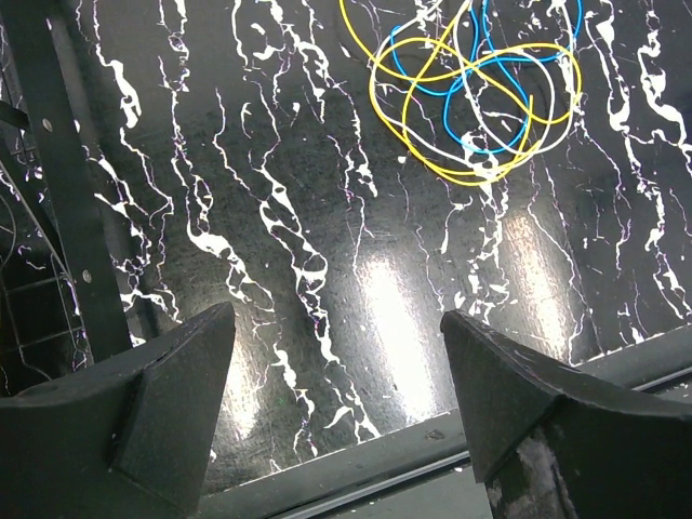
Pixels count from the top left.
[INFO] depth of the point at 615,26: 35.1cm
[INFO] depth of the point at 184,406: 10.0cm
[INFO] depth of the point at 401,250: 32.3cm
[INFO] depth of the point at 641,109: 34.9cm
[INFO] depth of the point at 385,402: 31.6cm
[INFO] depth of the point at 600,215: 34.0cm
